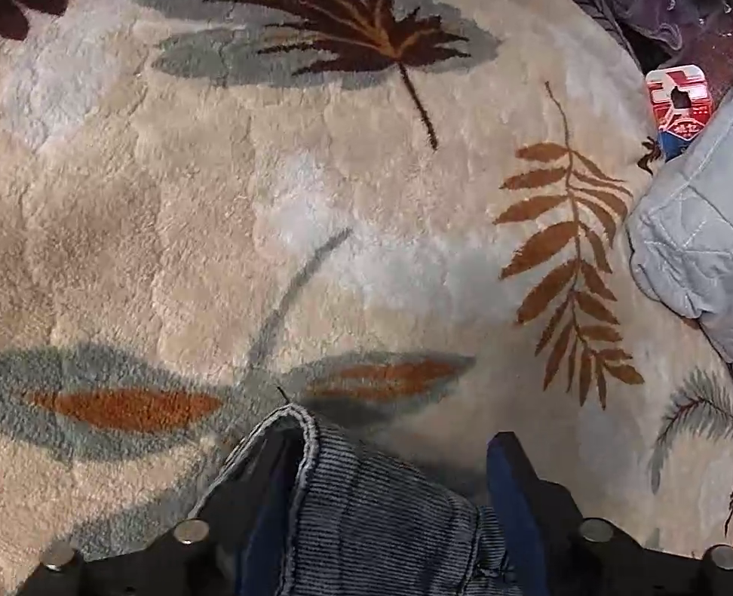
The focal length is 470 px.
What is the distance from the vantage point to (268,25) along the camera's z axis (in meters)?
0.150

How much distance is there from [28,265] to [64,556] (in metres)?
0.075

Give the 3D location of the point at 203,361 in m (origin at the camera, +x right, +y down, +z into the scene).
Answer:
(-0.045, 0.017, 0.122)

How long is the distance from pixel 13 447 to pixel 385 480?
102 mm

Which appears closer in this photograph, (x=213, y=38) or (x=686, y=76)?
(x=213, y=38)

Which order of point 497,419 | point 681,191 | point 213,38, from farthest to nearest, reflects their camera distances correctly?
point 681,191, point 497,419, point 213,38

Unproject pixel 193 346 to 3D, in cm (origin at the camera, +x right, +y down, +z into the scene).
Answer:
(-4.8, 1.3, 12.1)

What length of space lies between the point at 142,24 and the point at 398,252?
0.124m

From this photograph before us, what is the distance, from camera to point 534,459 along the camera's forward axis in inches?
7.08

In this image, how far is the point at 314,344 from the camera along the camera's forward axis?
0.140m

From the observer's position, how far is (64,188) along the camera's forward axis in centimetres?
10.7

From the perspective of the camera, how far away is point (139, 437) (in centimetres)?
10.8

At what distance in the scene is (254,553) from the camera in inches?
2.81

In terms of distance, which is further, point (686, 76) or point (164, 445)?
point (686, 76)

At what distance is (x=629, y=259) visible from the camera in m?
0.259

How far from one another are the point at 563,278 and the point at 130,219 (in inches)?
7.32

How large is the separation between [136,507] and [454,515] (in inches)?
3.71

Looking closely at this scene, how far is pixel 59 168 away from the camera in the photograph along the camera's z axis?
4.21 inches

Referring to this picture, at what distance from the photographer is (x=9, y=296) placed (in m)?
0.095

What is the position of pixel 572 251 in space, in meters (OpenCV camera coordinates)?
(0.104, -0.024, 0.217)

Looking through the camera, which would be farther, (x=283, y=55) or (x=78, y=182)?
(x=283, y=55)

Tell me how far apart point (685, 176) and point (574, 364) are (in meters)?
0.172

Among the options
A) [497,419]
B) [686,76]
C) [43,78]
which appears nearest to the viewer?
[43,78]
